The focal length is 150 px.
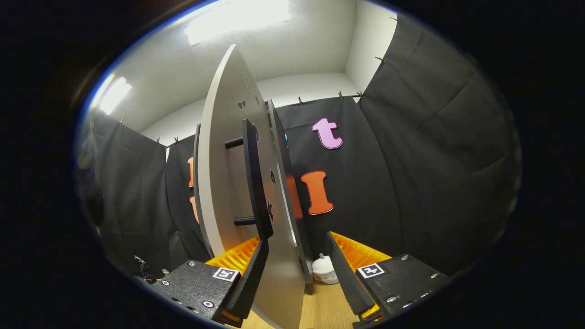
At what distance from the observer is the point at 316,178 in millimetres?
741

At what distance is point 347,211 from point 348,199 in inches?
2.62

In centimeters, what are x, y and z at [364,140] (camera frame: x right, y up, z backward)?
(40.2, 18.3, -76.0)

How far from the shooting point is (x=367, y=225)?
63.9 cm

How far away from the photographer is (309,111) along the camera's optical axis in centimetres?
85.7

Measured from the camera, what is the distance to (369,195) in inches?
26.77

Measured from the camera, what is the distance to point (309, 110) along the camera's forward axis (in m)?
0.859

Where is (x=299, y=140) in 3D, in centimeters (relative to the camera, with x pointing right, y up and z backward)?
(3.0, 17.2, -80.3)

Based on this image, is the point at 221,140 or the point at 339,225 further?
the point at 339,225

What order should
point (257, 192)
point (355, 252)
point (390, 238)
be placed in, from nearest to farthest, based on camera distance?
1. point (355, 252)
2. point (257, 192)
3. point (390, 238)

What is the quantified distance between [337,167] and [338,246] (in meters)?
0.673

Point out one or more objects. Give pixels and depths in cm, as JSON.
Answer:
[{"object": "black bar handle", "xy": [256, 183], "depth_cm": 13.8}]

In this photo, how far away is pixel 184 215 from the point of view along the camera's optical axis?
0.679 metres

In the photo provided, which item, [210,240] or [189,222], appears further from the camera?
[189,222]

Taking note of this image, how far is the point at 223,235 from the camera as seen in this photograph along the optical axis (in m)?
0.099

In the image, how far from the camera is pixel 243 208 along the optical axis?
0.480 feet

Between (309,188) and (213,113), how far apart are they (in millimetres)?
653

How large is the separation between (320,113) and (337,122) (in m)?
0.129
